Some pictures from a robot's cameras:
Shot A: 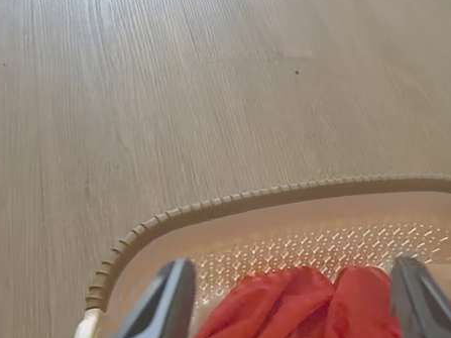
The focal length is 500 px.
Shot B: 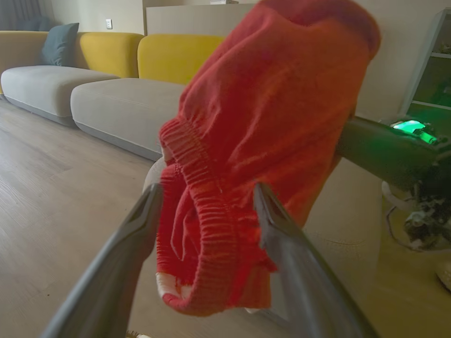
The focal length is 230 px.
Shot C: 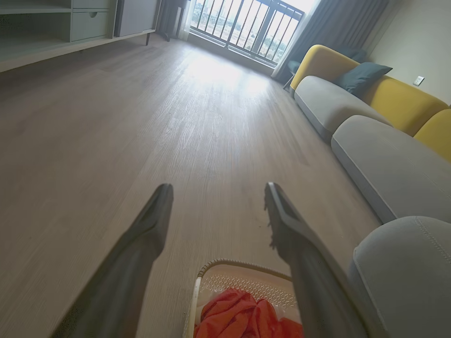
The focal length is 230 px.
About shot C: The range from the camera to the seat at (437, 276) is 19.7 inches.
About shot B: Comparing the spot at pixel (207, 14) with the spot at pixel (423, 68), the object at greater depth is the spot at pixel (207, 14).
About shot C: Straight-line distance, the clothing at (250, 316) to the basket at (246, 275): 3.3 inches.
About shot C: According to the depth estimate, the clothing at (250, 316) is 19.8 inches from the camera.
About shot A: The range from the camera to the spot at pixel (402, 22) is 27.7 inches.
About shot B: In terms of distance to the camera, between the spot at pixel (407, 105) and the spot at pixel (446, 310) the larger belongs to the spot at pixel (407, 105).
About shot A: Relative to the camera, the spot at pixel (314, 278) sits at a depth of 14.7 inches.
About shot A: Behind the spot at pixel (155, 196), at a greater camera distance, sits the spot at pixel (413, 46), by 6.5 inches.
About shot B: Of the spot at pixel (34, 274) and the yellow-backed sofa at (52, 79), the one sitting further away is the yellow-backed sofa at (52, 79).
